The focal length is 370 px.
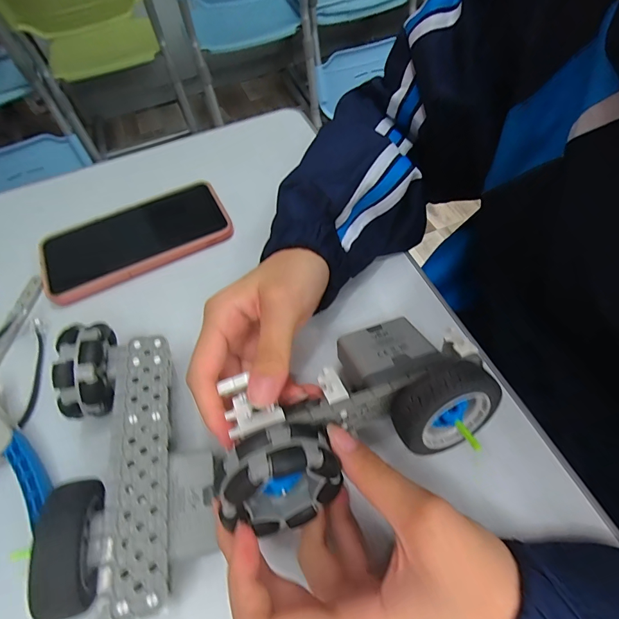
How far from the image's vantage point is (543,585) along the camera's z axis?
0.15 m

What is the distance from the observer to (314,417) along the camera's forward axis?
20.2cm

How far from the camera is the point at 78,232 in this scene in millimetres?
353

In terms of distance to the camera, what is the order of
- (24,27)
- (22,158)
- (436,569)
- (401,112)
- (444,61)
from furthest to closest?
(22,158) → (24,27) → (401,112) → (444,61) → (436,569)

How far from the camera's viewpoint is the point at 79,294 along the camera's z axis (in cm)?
31.5

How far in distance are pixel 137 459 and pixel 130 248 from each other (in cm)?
25.4

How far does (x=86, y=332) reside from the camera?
23.4 cm

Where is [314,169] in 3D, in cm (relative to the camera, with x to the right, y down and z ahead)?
(0.4, -10.4, 27.7)

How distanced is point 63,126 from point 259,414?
1519 mm

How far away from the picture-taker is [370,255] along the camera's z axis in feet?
0.94

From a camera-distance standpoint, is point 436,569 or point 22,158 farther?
point 22,158

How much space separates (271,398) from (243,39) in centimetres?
135.1

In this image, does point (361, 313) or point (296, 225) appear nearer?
point (296, 225)

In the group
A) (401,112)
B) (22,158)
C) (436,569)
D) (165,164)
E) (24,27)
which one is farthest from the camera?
(22,158)

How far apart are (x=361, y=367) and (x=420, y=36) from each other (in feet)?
0.82

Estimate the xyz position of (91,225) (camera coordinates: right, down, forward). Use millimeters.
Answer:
(-209, -80, 354)

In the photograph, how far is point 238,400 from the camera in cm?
21.0

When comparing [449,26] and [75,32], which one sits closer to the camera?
[449,26]

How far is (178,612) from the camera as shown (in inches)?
7.91

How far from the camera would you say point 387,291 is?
0.31m

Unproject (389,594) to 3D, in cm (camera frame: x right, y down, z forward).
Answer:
(3.0, 10.8, 14.0)

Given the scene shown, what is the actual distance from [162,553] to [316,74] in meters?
1.49

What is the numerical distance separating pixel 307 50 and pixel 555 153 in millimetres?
1252
